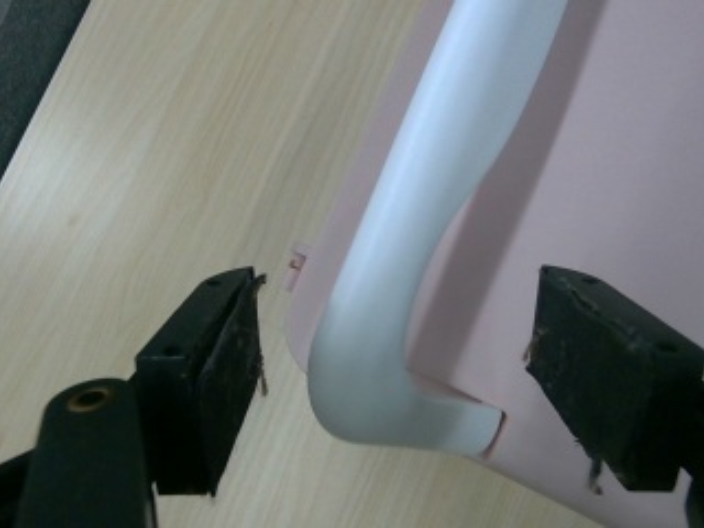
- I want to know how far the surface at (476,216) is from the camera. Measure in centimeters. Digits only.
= 15.8
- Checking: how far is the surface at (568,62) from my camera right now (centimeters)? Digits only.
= 16.0
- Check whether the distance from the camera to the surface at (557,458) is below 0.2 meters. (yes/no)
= Yes.
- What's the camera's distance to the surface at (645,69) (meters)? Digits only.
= 0.155
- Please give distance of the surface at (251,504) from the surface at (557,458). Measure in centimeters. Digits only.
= 23.1
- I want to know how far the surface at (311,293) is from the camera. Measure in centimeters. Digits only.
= 17.6
